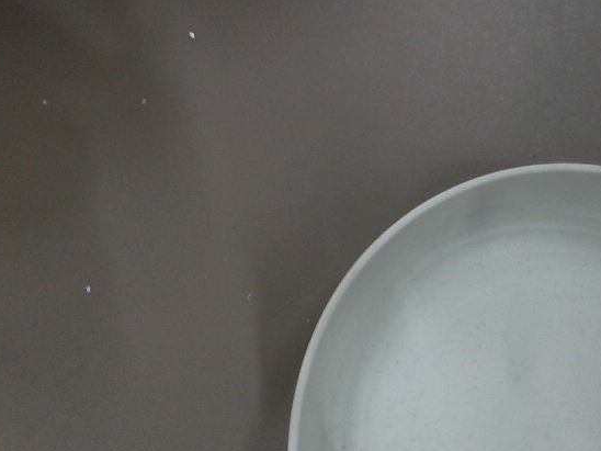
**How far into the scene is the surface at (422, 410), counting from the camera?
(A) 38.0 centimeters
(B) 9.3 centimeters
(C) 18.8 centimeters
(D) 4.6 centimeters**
C

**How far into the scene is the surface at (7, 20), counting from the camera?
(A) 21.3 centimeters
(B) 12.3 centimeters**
A

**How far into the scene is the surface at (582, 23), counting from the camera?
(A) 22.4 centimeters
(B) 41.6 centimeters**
A

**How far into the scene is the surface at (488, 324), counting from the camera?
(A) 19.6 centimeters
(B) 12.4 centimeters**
A

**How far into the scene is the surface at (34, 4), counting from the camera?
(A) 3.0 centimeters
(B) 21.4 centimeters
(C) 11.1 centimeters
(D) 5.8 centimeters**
B

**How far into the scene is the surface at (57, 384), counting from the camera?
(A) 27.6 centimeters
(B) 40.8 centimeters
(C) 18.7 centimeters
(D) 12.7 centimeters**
C

